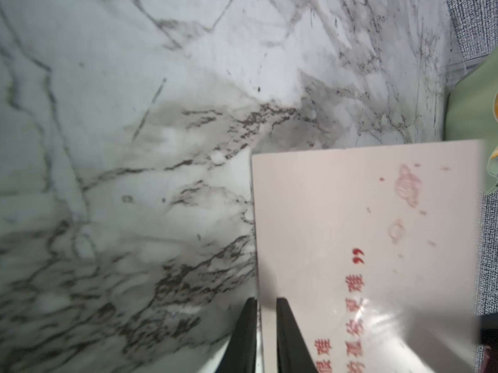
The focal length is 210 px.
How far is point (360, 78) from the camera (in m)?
0.142
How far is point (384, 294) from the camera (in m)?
0.091
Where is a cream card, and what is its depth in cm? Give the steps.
Position in the image: (367, 226)
Edges: (257, 256), (477, 256)
Size in the image = 477 − 257 = 220 px
Physical size ≈ 9.5 cm
Depth = focal length × physical size ÷ size in the image = 210 × 9.5 ÷ 220 = 9.1 cm
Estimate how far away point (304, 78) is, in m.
0.105
